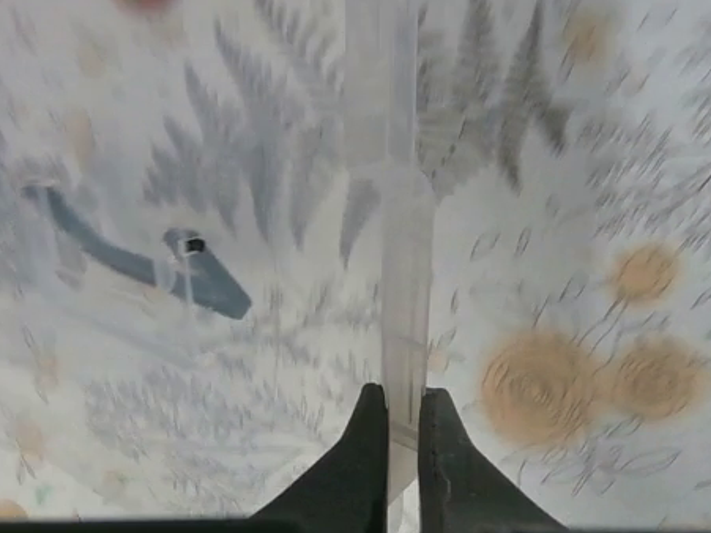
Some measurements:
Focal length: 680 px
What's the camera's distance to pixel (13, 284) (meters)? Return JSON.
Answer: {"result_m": 0.286}
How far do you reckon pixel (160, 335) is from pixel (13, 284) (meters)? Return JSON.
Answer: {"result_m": 0.065}
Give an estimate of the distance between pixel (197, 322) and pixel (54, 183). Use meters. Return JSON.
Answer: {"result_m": 0.076}
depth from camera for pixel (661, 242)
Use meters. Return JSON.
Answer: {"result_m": 0.225}
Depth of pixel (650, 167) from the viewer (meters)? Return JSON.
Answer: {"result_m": 0.222}
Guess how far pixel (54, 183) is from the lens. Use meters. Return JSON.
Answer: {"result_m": 0.274}
